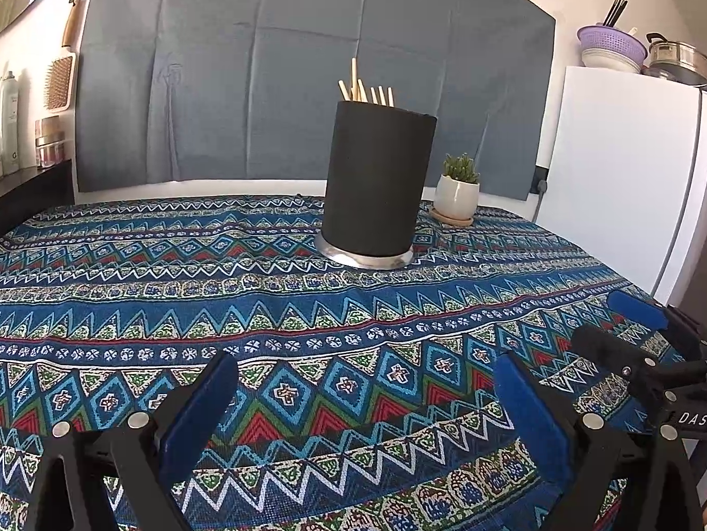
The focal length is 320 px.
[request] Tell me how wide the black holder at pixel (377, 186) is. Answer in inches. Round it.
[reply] 4 inches
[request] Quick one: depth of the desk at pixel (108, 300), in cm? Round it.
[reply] 20 centimetres
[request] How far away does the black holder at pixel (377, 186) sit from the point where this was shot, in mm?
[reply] 299 millimetres
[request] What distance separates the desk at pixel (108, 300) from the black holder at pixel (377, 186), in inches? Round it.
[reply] 11 inches
